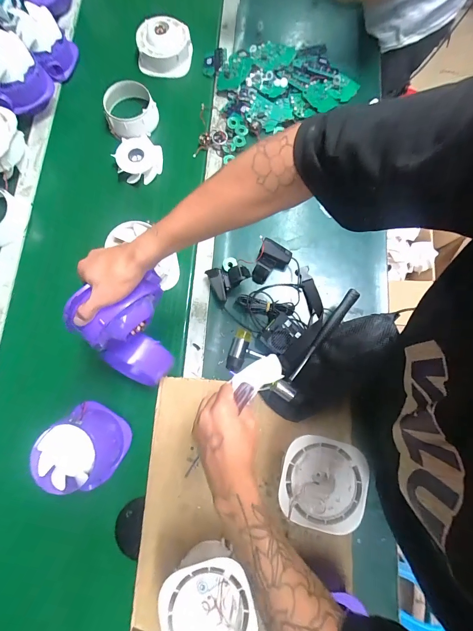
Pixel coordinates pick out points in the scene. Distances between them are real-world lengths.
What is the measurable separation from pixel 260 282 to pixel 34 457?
53.9cm

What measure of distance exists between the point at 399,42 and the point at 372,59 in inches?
2.74

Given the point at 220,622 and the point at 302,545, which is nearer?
the point at 220,622

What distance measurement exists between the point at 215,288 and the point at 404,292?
0.746m

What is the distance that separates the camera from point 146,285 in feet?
1.369

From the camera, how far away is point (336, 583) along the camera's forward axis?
0.511 meters

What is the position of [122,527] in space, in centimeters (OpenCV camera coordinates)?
(-22.6, 41.9, 58.4)

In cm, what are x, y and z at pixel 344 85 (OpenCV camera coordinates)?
(27.6, -58.7, 75.2)

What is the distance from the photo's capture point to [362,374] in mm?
551

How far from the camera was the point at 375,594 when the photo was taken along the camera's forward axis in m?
0.543

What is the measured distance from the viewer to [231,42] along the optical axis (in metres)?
0.813

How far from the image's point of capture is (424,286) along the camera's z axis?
3.372ft

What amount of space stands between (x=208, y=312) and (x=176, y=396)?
18.9 cm

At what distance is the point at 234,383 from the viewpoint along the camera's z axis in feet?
1.279

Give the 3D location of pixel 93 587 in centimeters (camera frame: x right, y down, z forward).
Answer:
(-40.8, 77.8, 84.2)

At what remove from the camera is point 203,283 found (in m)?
0.668

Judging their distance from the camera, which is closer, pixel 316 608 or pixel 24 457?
pixel 316 608

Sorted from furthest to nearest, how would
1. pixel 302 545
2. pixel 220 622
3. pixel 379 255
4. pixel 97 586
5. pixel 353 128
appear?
1. pixel 97 586
2. pixel 379 255
3. pixel 302 545
4. pixel 220 622
5. pixel 353 128

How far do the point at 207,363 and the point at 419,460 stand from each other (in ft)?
1.337

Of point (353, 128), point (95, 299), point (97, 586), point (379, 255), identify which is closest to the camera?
point (353, 128)

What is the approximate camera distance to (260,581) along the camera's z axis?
27.2cm

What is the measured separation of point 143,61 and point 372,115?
0.812 meters

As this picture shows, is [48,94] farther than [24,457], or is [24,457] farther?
[24,457]
